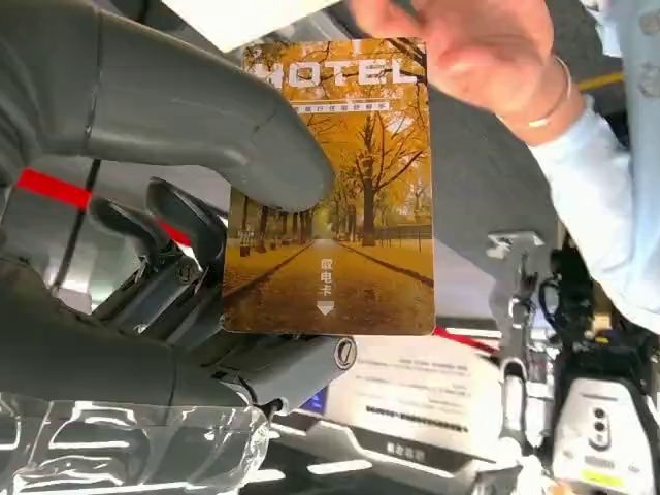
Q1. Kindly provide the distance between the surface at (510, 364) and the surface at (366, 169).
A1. About 194.6cm

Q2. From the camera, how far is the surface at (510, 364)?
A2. About 185.3cm

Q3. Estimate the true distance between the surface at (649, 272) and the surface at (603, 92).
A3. About 145.7cm

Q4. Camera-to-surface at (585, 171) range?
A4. About 53.4cm

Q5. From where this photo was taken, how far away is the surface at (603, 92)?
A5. About 169.0cm

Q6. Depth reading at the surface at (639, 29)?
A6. About 55.3cm

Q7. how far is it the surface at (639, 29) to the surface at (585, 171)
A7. About 19.4cm

